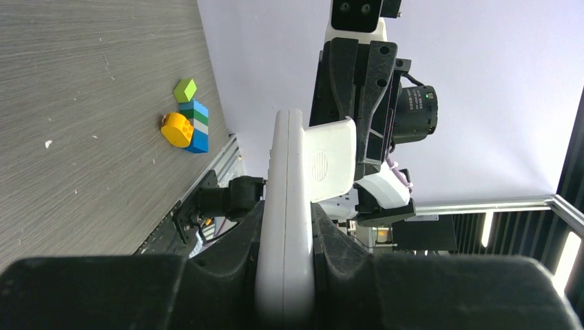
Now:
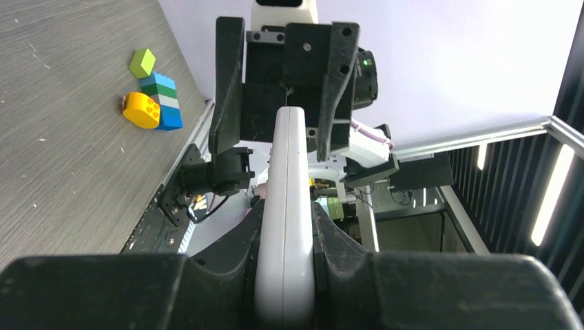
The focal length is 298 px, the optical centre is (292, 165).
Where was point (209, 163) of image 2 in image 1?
[226, 189]
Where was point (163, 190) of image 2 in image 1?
[180, 206]
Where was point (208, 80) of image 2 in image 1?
[235, 116]
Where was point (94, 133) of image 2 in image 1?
[135, 140]
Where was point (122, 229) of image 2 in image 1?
[138, 233]
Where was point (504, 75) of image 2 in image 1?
[509, 149]
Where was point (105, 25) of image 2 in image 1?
[162, 54]
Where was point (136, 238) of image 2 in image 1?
[148, 245]
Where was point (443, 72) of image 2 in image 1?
[452, 138]
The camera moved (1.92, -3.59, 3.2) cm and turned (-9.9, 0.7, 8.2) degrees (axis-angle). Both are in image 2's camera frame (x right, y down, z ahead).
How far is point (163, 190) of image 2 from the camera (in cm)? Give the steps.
Same point in image 1: (180, 206)
Lens distortion: small
Without the rotation = (180, 206) rotated by (9.9, -0.7, -8.2) degrees = (181, 170)
Shift in y = 170 - 190 = -20 px
Pixels from centre = 170 - 165 = 5 px
Depth = (focal length × move down - pixels from centre × move ahead) / shift = (298 × (-3.59) - 5 × 3.2) / (-20) = (-1069.82 - 16) / (-20) = -1085.82 / (-20) = 54.3 cm
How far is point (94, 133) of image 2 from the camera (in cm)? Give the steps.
Same point in image 1: (135, 140)
Lens distortion: small
Without the rotation = (135, 140) rotated by (9.9, -0.7, -8.2) degrees = (121, 111)
Shift in x = 121 - 94 = 27 px
Pixels from centre = 121 - 292 = -171 px
Depth = (focal length × move right - pixels from centre × move ahead) / shift = (298 × 1.92 - (-171) × 3.2) / 27 = (572.16 - (-547.2)) / 27 = 1119.36 / 27 = 41.5 cm
